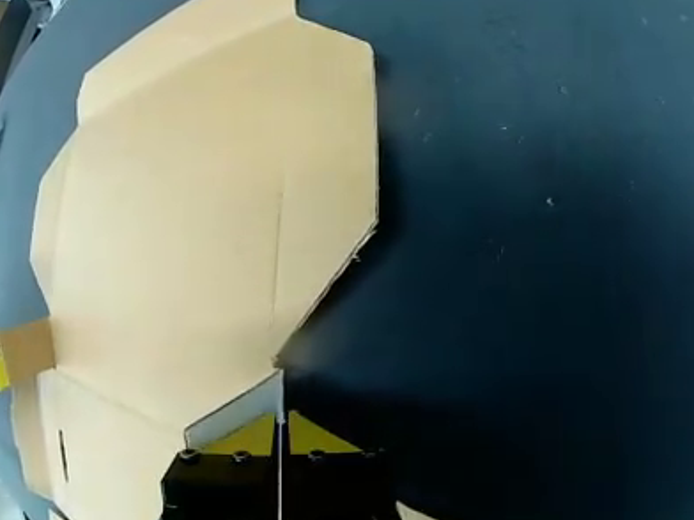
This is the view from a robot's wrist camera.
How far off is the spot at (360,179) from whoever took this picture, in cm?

11.2 cm

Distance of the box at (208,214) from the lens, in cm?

13.7 cm

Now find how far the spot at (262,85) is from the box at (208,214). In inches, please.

2.2 in

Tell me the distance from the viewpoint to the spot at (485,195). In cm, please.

9.8 cm

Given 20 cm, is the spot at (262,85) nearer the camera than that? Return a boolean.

true

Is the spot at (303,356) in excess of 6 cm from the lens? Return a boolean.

true

